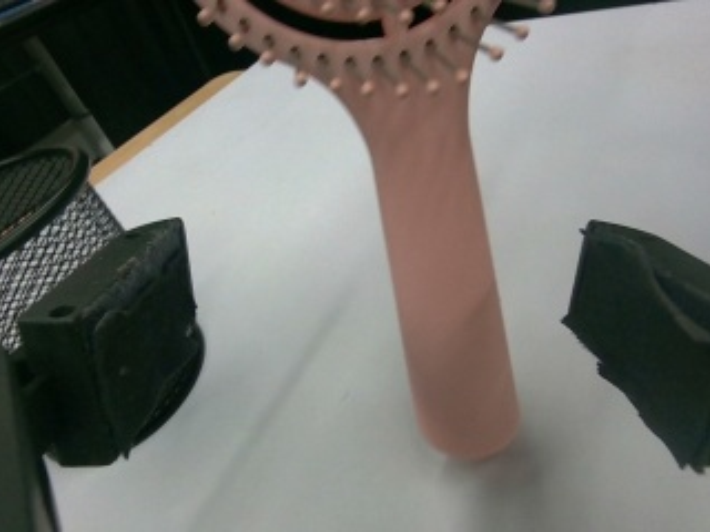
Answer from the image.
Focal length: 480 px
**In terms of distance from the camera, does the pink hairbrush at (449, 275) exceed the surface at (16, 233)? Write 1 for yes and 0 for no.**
0

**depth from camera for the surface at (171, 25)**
I'd say 198.6 cm.

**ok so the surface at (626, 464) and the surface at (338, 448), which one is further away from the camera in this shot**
The surface at (338, 448) sits farther back.

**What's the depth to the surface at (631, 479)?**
13.8 cm.

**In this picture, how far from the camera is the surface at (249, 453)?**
Its depth is about 17.8 cm.

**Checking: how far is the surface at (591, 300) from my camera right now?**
The camera is 9.2 cm from the surface at (591, 300).

